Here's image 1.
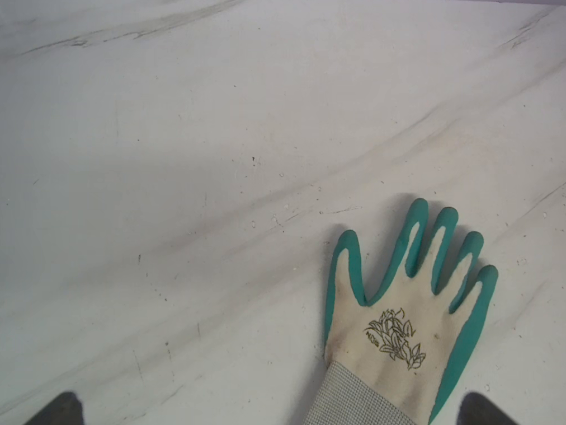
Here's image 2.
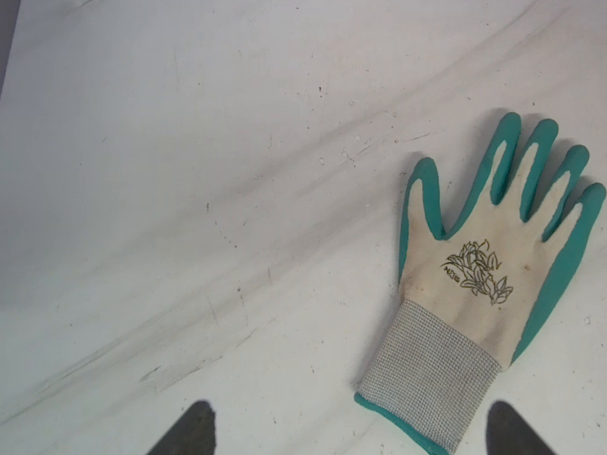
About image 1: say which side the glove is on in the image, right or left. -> Right
